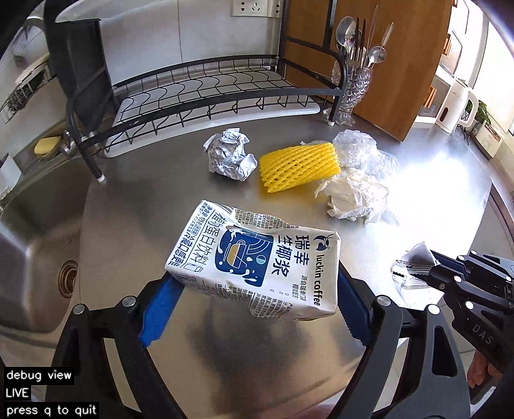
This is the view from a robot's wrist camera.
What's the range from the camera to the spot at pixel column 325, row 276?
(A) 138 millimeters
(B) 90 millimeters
B

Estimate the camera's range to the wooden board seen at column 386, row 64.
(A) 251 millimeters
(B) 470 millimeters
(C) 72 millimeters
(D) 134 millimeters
A

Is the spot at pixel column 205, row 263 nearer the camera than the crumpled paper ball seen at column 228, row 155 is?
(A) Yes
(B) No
A

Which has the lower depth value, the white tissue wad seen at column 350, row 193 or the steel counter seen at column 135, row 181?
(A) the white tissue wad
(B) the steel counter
A

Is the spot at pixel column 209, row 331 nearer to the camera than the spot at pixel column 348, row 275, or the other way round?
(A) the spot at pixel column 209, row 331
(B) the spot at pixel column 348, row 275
B

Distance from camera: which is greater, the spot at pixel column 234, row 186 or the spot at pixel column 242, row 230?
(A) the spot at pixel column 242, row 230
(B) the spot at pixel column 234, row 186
B

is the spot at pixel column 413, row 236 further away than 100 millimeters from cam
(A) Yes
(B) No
A

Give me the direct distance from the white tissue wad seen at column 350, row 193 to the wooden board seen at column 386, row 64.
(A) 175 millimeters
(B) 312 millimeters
B

